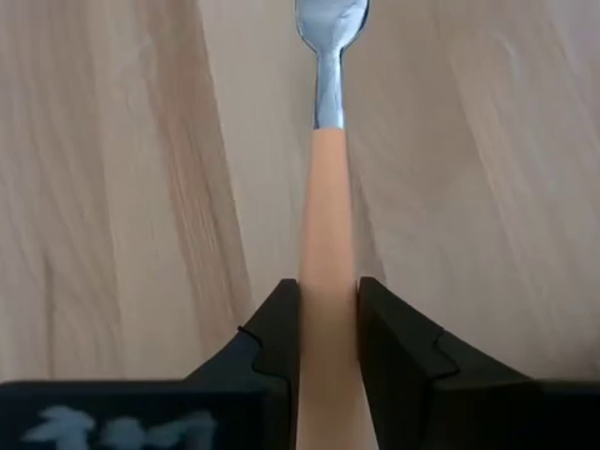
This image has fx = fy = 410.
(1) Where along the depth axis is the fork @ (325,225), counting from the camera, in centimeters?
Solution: ~10.3 cm
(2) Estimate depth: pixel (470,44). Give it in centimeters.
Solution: ~16.4 cm
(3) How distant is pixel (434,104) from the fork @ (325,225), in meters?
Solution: ~0.085 m
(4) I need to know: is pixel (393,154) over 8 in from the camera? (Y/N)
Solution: N
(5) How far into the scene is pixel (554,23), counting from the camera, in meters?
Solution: ~0.166 m
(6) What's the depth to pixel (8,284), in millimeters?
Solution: ~140 mm
